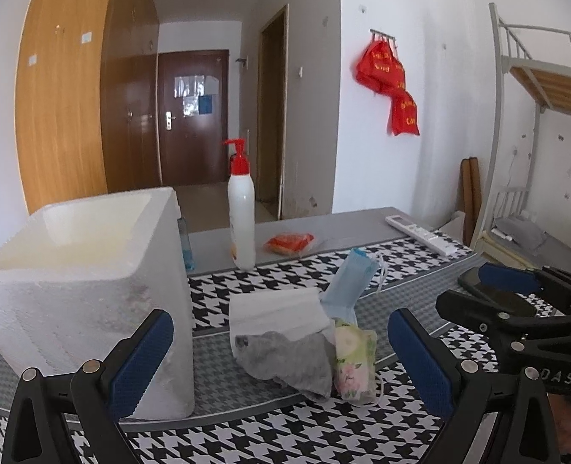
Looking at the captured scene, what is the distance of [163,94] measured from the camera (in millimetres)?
2986

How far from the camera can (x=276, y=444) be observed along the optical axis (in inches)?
6.42

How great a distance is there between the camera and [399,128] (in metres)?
1.399

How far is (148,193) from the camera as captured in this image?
0.786ft

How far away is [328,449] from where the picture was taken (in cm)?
15.8

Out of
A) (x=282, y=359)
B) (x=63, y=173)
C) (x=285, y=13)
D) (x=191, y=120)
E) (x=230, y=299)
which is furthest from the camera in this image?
(x=191, y=120)

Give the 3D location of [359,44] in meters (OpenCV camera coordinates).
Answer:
(0.433, -1.076, 1.165)

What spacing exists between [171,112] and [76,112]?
8.390ft

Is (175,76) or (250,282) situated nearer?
(250,282)

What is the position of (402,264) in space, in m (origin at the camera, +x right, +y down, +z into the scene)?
(0.210, 0.058, 0.430)

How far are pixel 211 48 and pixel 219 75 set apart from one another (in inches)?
18.13

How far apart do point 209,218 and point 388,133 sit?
1861mm

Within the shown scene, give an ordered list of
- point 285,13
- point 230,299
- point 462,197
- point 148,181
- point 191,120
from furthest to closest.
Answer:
point 191,120 > point 148,181 > point 462,197 > point 285,13 > point 230,299

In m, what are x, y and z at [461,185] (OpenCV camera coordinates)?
(1.624, -0.433, 1.967)

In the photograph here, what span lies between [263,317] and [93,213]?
0.765ft

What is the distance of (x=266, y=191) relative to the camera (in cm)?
298.3

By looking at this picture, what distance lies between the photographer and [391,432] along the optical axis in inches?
6.53

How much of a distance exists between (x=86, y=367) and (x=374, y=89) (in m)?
1.601

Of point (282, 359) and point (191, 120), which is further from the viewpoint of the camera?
point (191, 120)

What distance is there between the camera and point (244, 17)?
2.739m

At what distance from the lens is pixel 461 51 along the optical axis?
140.4 cm

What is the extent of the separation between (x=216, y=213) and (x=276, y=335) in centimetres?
253.2

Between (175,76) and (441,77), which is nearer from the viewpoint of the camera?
(441,77)
